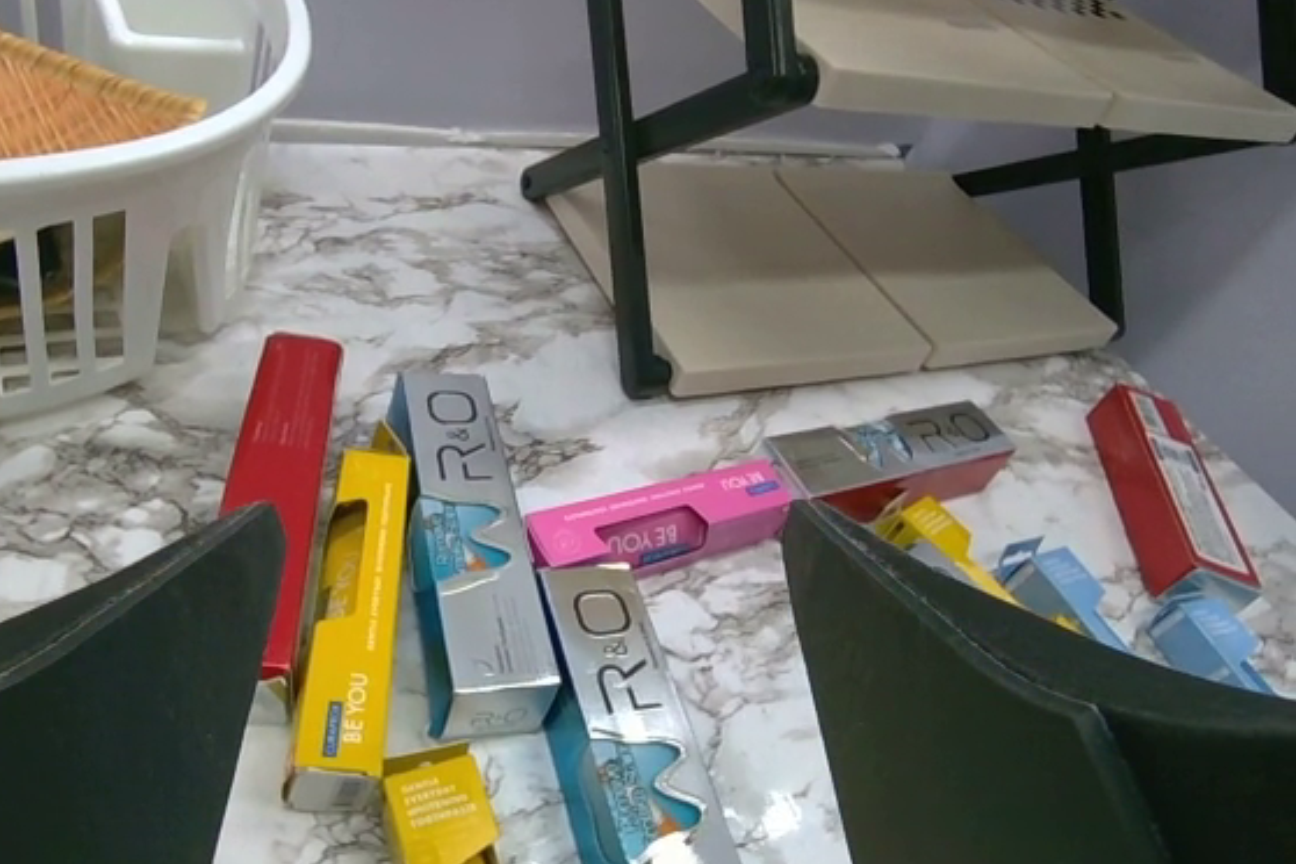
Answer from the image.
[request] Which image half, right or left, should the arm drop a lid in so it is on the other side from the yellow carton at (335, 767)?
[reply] Right.
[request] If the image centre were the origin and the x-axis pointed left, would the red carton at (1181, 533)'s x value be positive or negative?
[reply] Negative.
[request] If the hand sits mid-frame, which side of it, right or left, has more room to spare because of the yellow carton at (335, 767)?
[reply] Right.
